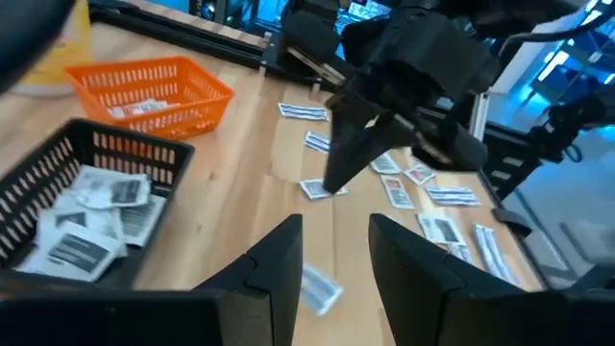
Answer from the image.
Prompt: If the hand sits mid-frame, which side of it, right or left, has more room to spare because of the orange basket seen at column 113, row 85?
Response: right

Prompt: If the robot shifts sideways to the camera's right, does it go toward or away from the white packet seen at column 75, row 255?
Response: away from

